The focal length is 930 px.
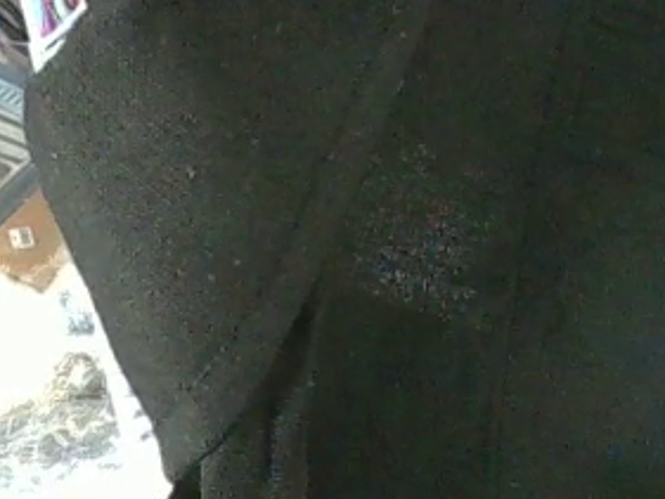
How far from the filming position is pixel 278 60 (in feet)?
0.339

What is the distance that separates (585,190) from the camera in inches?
9.00

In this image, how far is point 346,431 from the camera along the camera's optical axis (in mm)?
172

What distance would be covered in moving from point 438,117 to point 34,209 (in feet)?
1.040

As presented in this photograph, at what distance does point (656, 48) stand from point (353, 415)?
12.3 cm

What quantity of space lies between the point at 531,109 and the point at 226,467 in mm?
149

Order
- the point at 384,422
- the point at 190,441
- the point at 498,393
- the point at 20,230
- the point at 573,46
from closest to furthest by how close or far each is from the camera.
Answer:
the point at 190,441
the point at 384,422
the point at 498,393
the point at 573,46
the point at 20,230

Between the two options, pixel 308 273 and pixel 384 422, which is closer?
pixel 308 273

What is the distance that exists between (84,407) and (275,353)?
0.349 metres

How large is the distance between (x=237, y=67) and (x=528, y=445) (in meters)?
0.137

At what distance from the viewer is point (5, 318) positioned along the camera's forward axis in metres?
0.467

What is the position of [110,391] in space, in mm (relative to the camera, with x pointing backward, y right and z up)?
(-418, -103, -65)

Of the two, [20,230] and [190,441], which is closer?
[190,441]

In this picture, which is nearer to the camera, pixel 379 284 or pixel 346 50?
pixel 346 50

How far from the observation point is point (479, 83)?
0.217m

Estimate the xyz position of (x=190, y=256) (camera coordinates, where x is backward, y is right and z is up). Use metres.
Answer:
(-0.098, -0.015, -0.001)

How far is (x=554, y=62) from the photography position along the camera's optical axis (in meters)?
0.228

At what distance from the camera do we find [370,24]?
0.108m

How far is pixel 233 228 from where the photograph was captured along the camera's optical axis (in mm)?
99

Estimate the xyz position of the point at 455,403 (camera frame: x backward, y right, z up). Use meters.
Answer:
(-0.201, 0.026, -0.033)

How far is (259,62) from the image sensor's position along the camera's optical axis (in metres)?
0.102

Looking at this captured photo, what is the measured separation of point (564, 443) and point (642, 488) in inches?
0.86

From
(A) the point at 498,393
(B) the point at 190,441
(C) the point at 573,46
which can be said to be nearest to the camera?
(B) the point at 190,441
